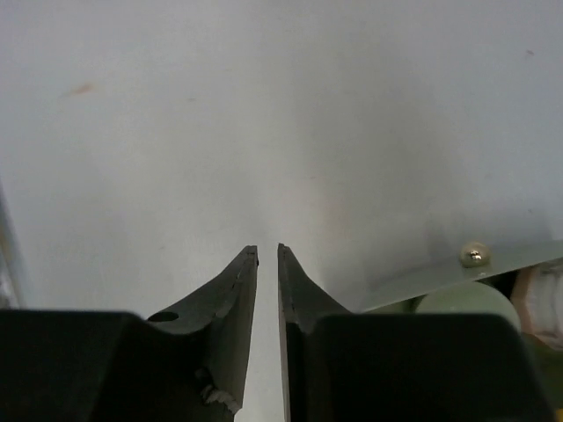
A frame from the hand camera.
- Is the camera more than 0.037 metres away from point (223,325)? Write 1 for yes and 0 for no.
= 1
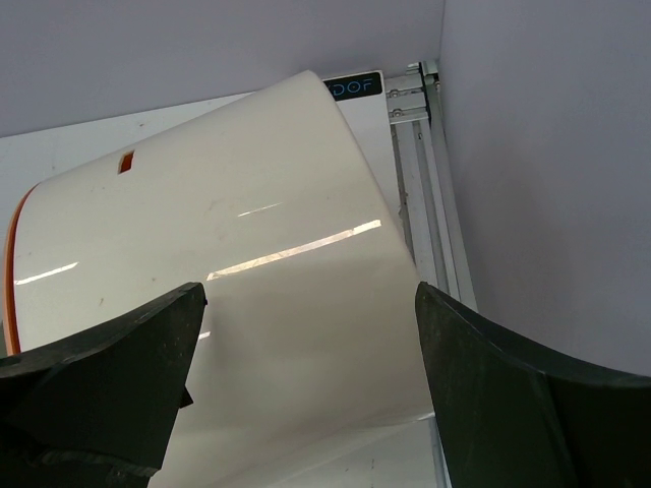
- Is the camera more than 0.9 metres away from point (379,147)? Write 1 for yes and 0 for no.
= 0
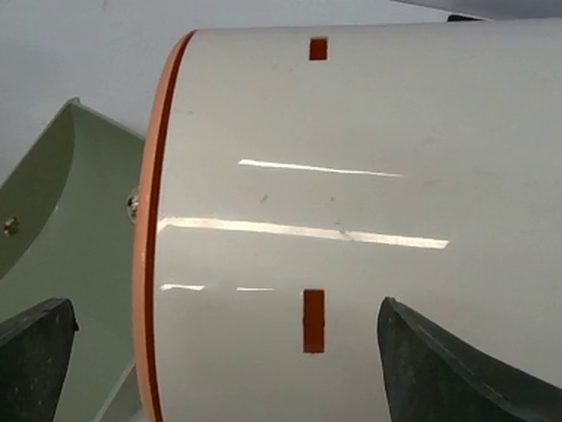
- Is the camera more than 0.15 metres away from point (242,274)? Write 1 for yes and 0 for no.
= 1
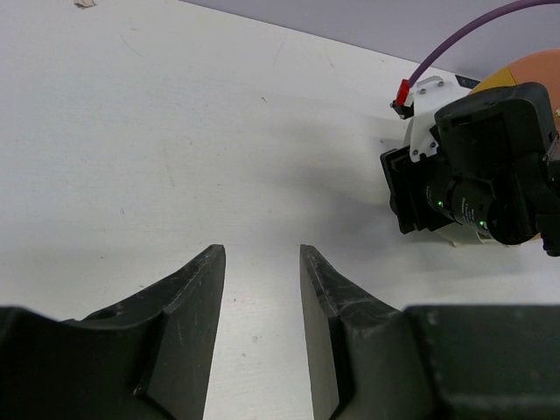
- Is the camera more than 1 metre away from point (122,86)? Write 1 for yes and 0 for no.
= 0
